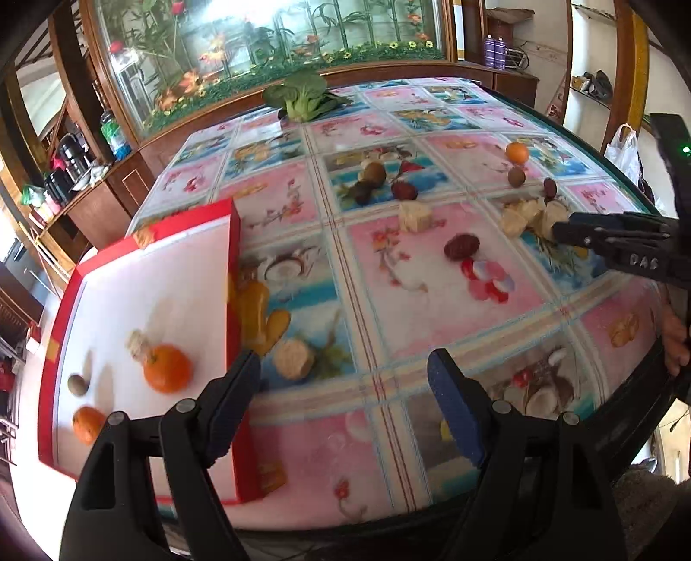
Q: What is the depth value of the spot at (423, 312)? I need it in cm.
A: 17 centimetres
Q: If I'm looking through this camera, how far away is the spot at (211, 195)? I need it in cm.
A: 31 centimetres
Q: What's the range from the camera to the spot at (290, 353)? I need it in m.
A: 0.15 metres
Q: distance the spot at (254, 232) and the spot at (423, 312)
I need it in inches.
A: 7 inches
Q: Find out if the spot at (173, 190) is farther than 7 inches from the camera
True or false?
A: true
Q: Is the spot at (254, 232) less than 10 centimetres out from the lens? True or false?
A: false
